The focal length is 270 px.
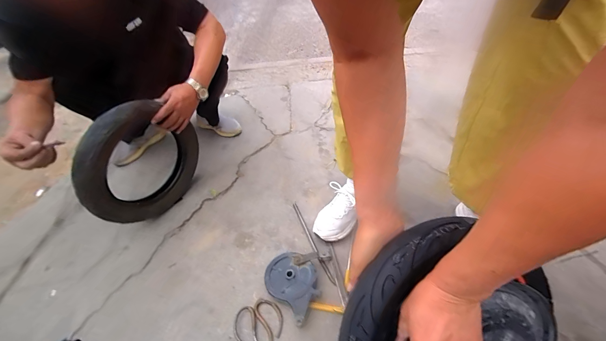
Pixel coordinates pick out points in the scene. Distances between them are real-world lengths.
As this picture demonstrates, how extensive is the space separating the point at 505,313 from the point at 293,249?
1.667 feet

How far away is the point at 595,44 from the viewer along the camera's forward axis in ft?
1.111

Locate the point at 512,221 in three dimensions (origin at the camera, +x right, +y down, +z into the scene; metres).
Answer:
(0.180, 0.044, 0.233)

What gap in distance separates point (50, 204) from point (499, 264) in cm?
137.6

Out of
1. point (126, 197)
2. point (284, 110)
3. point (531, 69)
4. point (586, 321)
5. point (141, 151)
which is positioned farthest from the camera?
point (284, 110)

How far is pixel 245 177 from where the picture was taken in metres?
1.004

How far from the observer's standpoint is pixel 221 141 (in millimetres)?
1191

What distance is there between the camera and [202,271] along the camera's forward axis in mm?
728

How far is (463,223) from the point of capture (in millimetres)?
394

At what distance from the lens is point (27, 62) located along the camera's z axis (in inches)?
34.16

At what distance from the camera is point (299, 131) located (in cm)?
119.4

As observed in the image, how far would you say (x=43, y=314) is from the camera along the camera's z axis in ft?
2.190

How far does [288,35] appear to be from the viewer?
230.4 cm

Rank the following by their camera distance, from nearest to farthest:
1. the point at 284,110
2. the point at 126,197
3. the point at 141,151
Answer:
1. the point at 126,197
2. the point at 141,151
3. the point at 284,110

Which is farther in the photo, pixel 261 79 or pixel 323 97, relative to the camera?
pixel 261 79

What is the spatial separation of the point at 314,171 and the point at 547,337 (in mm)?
714

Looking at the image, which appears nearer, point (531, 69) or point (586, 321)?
point (531, 69)

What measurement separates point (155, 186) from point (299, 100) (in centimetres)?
79.2

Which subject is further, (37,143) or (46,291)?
(46,291)

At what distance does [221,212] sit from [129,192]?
421 mm

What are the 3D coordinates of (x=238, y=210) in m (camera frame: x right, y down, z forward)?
(-0.211, 0.129, 0.884)

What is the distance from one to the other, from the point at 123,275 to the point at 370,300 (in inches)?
27.91

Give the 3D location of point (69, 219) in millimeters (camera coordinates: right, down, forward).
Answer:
(-701, 146, 814)
